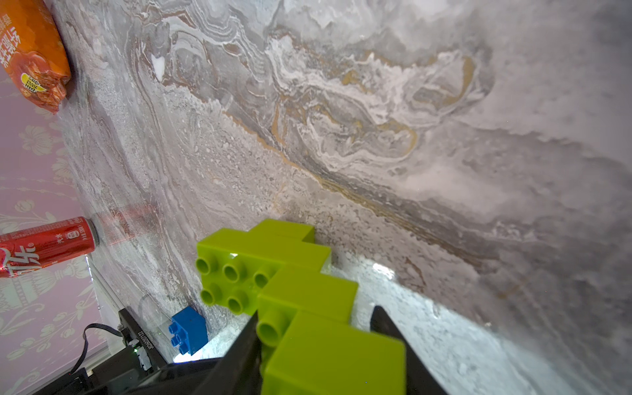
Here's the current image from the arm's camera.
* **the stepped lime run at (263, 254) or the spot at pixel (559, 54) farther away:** The stepped lime run at (263, 254)
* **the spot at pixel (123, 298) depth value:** 16.4 inches
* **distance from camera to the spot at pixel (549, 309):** 3.1 inches
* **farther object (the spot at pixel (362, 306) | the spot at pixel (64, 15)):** The spot at pixel (64, 15)
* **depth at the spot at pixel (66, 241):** 14.9 inches
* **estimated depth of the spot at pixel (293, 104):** 4.7 inches
